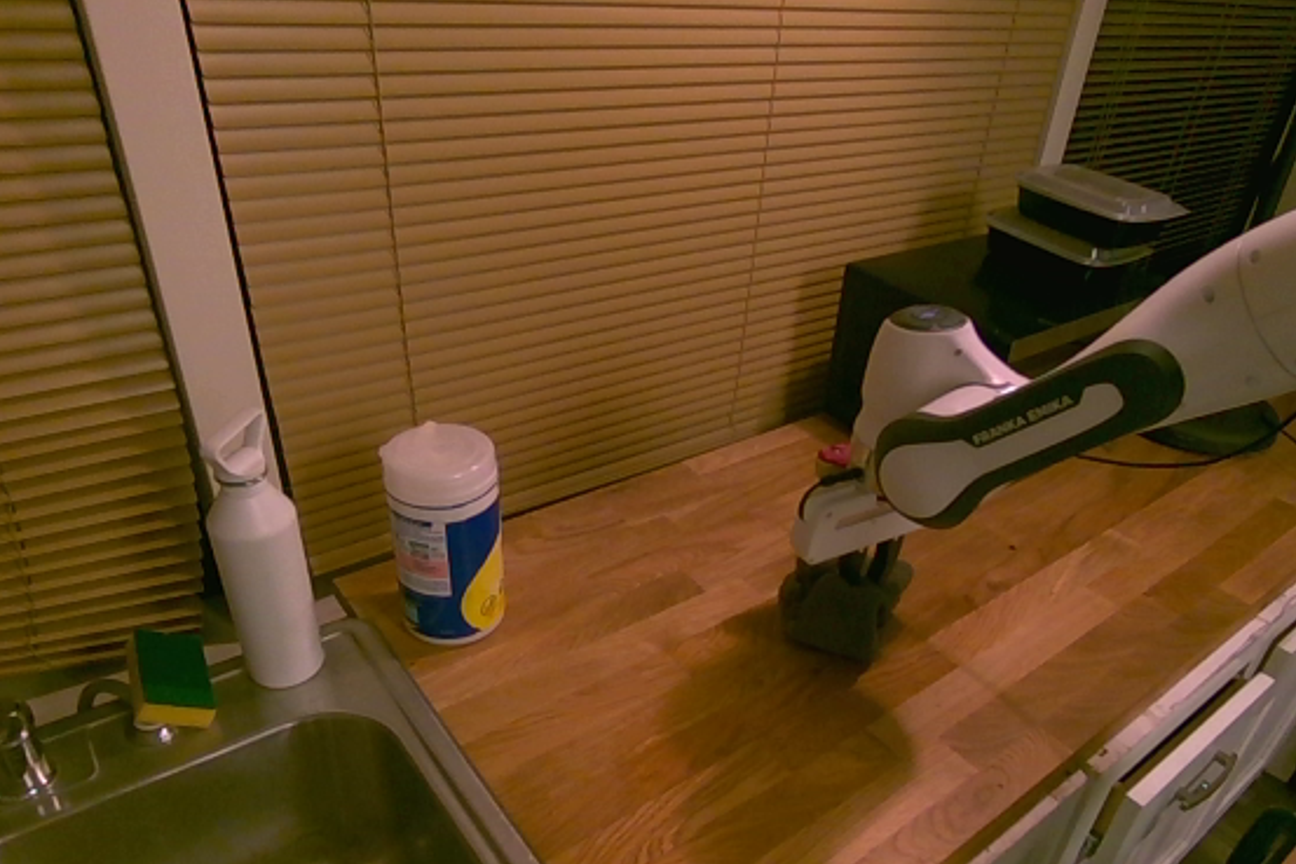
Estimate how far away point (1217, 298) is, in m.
0.604
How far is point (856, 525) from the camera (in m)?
0.937
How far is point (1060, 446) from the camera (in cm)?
67.1
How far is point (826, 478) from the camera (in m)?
0.896
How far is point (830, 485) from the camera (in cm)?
90.5
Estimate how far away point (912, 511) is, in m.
0.766
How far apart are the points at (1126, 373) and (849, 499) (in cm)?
32.5
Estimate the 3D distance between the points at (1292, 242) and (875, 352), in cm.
34.5
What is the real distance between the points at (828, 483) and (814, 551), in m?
0.075
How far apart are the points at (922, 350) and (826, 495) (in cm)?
17.3
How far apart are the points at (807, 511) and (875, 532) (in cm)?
9.3
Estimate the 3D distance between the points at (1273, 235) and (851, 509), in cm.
43.1
